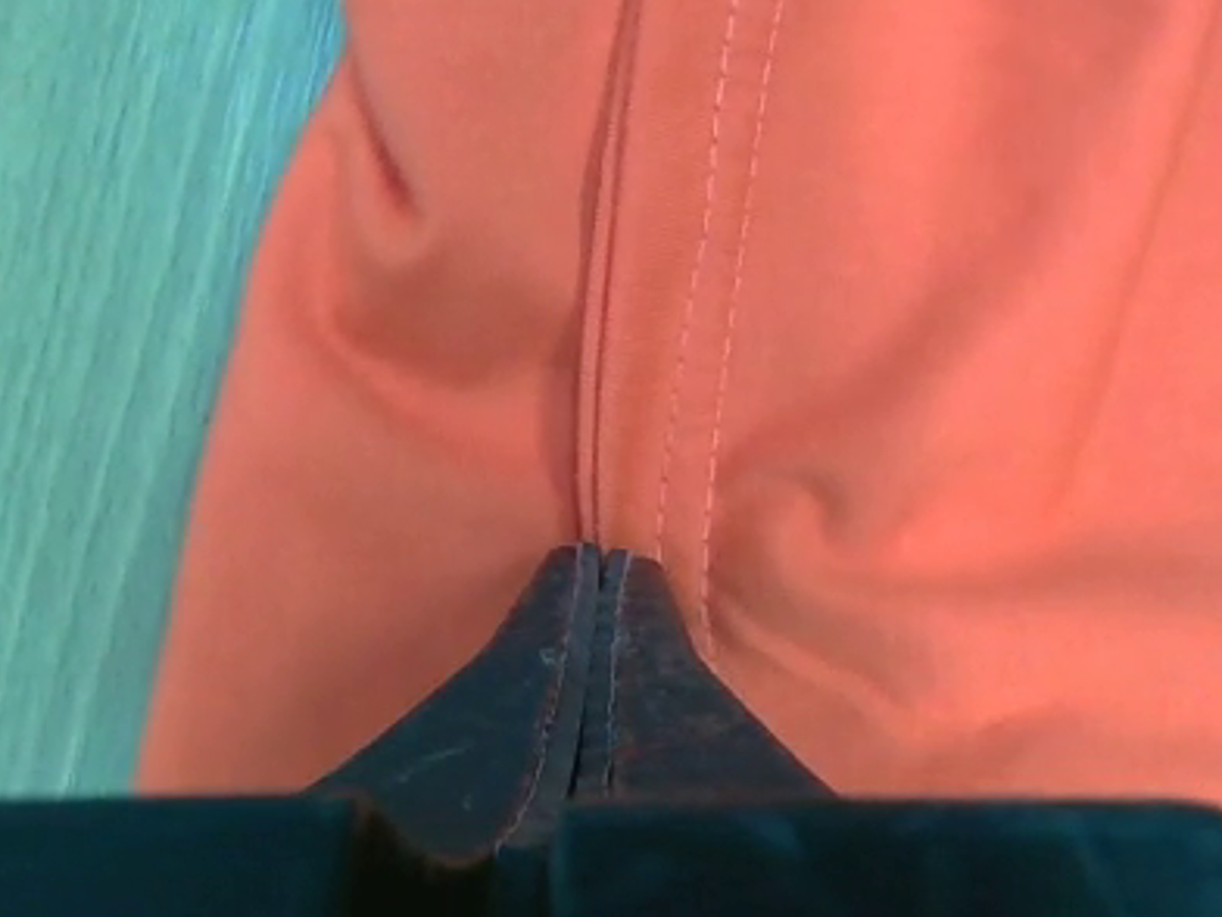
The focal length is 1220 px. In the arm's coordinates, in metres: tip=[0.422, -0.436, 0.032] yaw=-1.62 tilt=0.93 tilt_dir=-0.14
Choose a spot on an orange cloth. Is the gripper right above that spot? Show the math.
Orange cloth: at (980, 166)
Going straight down, the gripper lands at: (606, 574)
Gap right in the picture ≈ 0.046 m
Gap up in the picture ≈ 0.050 m
Picture right, in the arm's axes = (cos(yaw), sin(yaw)) = (cos(-1.62), sin(-1.62)) = (-0.049, -0.999)
Picture up, in the arm's axes = (-sin(yaw), cos(yaw)) = (0.999, -0.049)
Move = gap right × picture right + gap up × picture up = 0.046 × (-0.049, -0.999) + 0.050 × (0.999, -0.049) = (0.048, -0.048) m
New position = tip + move = (0.422, -0.436) + (0.048, -0.048) = (0.470, -0.484) m
Distance to move = √(0.048² + (-0.048)²) = 0.068 m
Lined up (within 0.02 m)? 0.068 ≥ 0.02, so no
